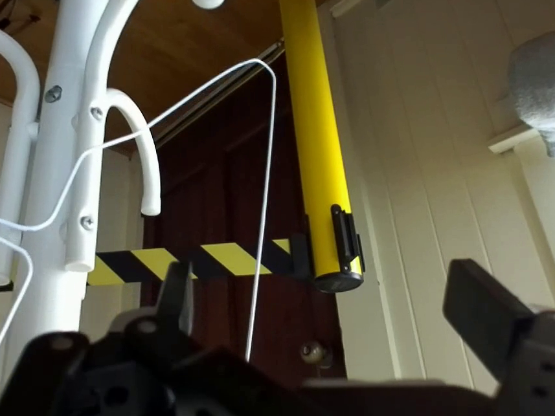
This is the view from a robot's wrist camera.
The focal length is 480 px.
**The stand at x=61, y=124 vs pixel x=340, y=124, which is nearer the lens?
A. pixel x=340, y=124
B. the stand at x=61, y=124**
B

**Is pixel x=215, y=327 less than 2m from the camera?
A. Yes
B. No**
A

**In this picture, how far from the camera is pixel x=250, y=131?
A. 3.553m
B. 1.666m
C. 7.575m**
B

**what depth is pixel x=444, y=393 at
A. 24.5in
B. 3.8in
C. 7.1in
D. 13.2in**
B

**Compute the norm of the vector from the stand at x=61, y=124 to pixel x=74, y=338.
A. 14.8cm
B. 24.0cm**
B

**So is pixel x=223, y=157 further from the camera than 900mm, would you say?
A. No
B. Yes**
B

